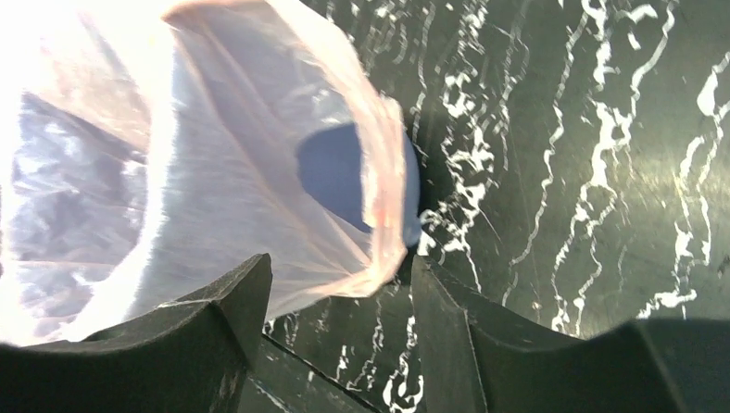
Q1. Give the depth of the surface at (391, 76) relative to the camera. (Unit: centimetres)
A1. 43.3 centimetres.

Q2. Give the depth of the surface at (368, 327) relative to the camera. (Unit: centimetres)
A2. 42.9 centimetres.

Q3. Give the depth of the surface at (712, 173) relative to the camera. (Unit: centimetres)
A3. 27.0 centimetres.

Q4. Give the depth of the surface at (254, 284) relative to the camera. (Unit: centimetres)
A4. 12.5 centimetres.

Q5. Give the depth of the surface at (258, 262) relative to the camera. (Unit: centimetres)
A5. 13.3 centimetres.

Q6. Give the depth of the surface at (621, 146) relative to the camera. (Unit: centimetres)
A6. 30.2 centimetres.

